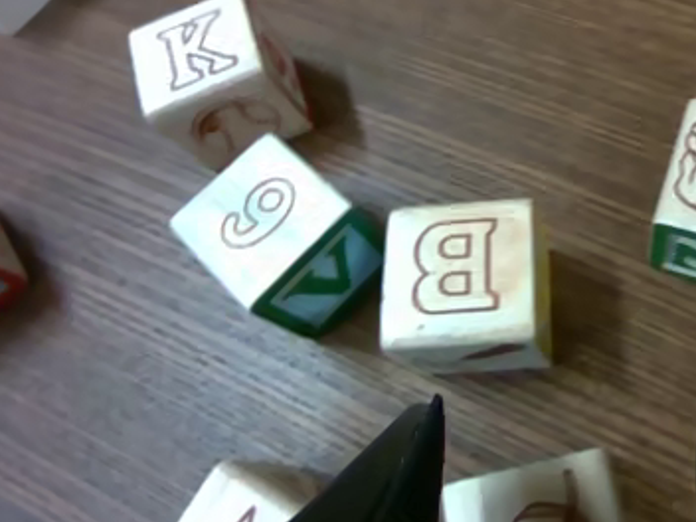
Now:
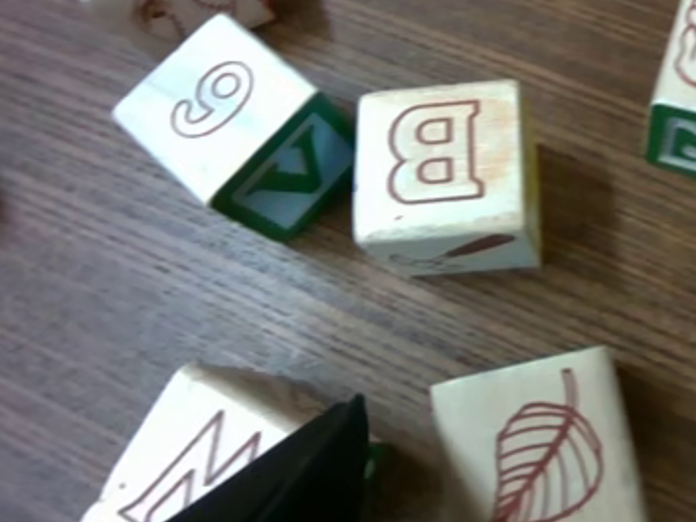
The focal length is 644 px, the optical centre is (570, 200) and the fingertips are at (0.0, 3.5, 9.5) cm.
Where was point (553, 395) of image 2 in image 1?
[555, 495]
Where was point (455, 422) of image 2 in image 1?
[465, 521]
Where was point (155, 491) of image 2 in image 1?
out of view
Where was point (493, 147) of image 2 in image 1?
[508, 262]
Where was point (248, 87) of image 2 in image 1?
[290, 202]
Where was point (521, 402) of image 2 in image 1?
[525, 502]
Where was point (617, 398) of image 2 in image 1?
[614, 498]
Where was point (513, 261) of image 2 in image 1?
[525, 363]
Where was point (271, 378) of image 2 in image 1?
[298, 471]
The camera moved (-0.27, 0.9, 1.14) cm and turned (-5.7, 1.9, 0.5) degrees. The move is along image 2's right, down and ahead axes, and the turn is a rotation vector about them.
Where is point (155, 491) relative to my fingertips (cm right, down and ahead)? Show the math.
Same point in image 1: out of view, so can't triangulate
Estimated depth ≈ 9.9 cm
Right of the camera = (x - centre x) * depth / focal length = (155 - 570) * 9.9 / 644 = -6.4 cm
Down from the camera = (y - centre y) * depth / focal length = (491 - 200) * 9.9 / 644 = 4.5 cm
From the fingertips = (right, down, depth) - fingertips = (-6.4, 4.5, 9.9) - (0.0, 3.5, 9.5) = (-6.4, 1.0, 0.4) cm
Between the fingers? no
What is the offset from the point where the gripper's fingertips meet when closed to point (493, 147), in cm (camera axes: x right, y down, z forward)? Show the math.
Same point in image 1: (508, 262)
Lens distortion: small
Corrected for the turn = (508, 262) rotated by (5.7, -1.9, -0.5) degrees = (487, 198)
Disparity in y = 198 - 147 = 51 px
Pixels from centre = 198 - 200 = -2 px
Depth = (focal length * move down - pixels from centre * move ahead) / disparity = (644 * 0.9 - (-2) * 1.14) / 51 = (579.6 - (-2.28)) / 51 = 581.88 / 51 = 11.4 cm
Right of the camera = (x - centre x) * depth / focal length = (493 - 570) * 11.4 / 644 = -1.4 cm
Down from the camera = (y - centre y) * depth / focal length = (147 - 200) * 11.4 / 644 = -0.9 cm
From the fingertips = (right, down, depth) - fingertips = (-1.4, -0.9, 11.4) - (0.0, 3.5, 9.5) = (-1.4, -4.4, 1.9) cm
Between the fingers? no
